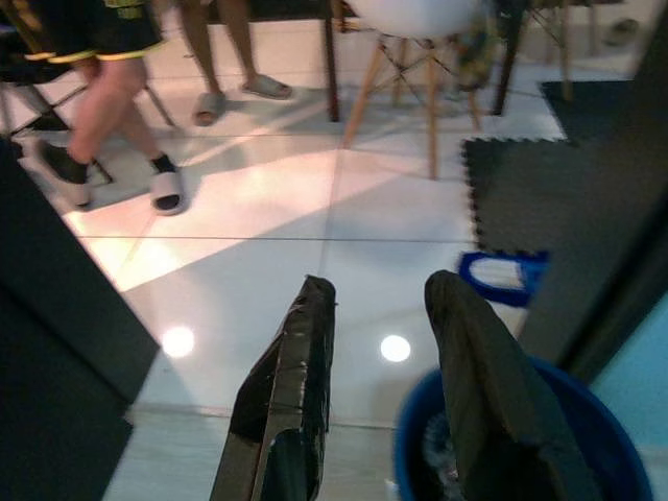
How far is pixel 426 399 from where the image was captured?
1.951ft

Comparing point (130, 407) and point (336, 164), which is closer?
point (130, 407)

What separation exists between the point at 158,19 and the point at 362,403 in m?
1.029

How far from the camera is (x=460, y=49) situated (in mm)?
1136

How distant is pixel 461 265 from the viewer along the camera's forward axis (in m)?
1.058

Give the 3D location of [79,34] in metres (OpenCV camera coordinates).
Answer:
(-0.578, -0.482, 0.944)

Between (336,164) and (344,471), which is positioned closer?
(344,471)

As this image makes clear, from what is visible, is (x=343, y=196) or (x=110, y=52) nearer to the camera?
(x=110, y=52)

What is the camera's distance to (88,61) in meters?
1.002

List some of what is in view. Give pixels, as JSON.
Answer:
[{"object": "bucket", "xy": [586, 437]}]

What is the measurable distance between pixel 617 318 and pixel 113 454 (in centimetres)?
85.0

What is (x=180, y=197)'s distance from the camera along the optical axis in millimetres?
1271

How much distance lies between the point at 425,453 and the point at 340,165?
3.211 feet

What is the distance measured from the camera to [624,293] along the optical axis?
0.481m

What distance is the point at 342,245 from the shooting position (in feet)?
3.746

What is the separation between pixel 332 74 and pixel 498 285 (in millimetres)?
909

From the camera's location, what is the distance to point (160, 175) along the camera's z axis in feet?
4.238

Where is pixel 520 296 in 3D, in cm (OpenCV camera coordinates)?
(41.4, 10.4, 97.9)
